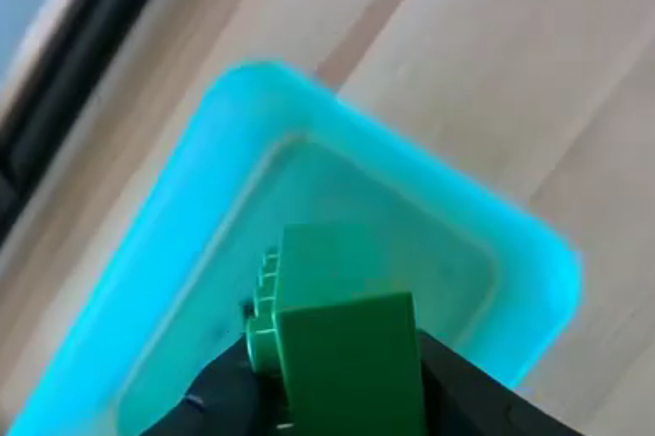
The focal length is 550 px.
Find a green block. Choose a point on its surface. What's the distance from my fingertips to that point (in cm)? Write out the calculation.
Where the fingertips would meet: at (338, 359), depth ≈ 11.0 cm
Green block: at (330, 326), depth ≈ 7.4 cm
Forward = object depth - fingertip depth = 7.4 - 11.0 = -3.6 cm
Right of the fingertips ≈ -0.4 cm
Down from the fingertips ≈ -1.1 cm
Straight-line distance = √(forward² + right² + down²) = √((-3.6)² + (-0.4)² + (-1.1)²) = 3.8 cm
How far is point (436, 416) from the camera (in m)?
0.08
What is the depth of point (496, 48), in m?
0.22
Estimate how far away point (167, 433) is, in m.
0.07
